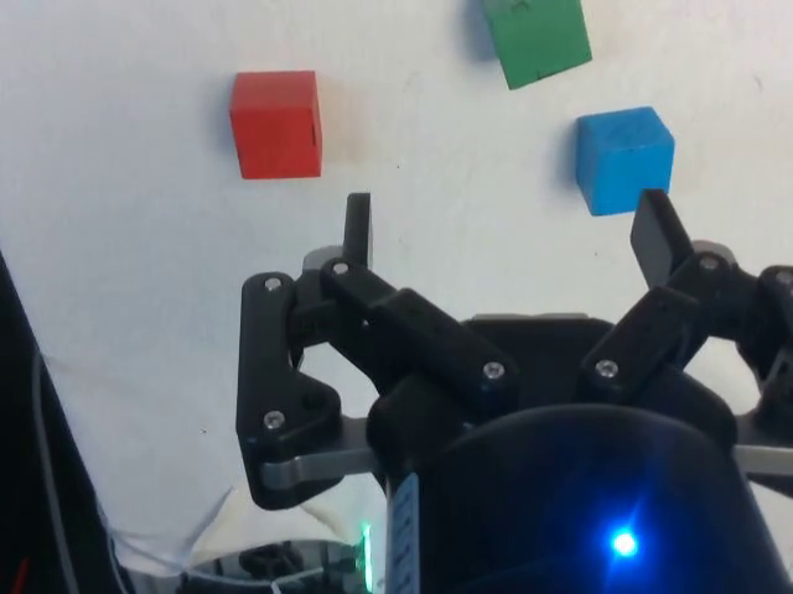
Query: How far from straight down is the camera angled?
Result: Roughly 40 deg
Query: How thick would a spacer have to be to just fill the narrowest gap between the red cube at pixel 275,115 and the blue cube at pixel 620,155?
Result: Roughly 173 millimeters
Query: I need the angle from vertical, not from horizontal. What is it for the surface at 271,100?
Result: Roughly 3 deg
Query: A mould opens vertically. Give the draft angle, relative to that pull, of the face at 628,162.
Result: Roughly 87 deg
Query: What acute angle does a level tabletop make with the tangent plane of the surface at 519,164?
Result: Roughly 0 deg
